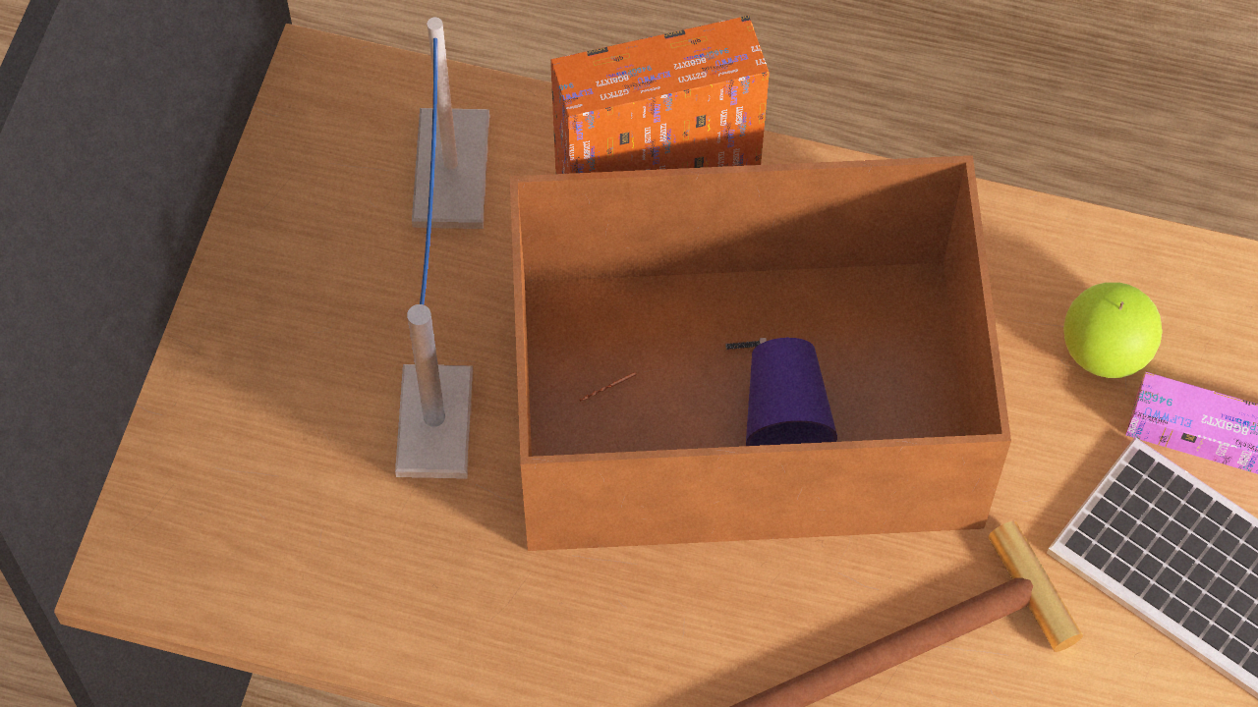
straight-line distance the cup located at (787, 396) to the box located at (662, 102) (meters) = 0.26
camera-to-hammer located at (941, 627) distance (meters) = 2.07
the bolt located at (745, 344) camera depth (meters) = 2.21
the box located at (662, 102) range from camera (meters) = 2.08
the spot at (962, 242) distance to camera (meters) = 2.14
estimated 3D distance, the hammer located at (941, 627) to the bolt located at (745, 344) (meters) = 0.31
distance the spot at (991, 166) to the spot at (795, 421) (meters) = 1.12
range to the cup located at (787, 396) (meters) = 2.11
